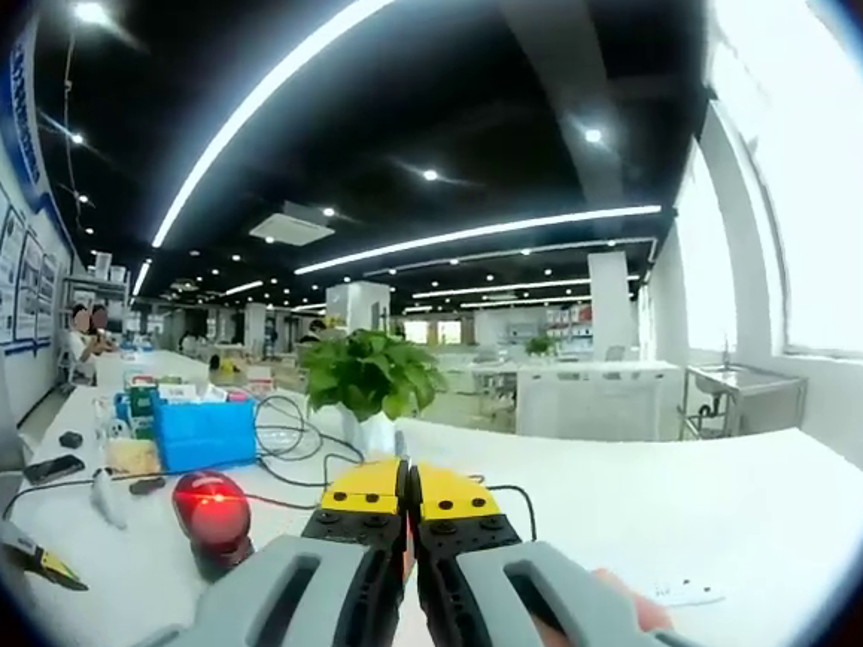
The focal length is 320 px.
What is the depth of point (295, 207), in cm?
355.9
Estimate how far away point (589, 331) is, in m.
4.398
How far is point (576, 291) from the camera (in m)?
4.685
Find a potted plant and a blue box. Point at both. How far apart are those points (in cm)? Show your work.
Potted plant: at (370, 374), depth ≈ 69.6 cm
Blue box: at (198, 436), depth ≈ 47.0 cm
Gap across the image ≈ 33.7 cm
Depth gap = 69.6 - 47.0 = 22.6 cm
Straight-line distance = √(gap across the image² + depth gap²) = √(33.7² + 22.6²) = 40.6 cm
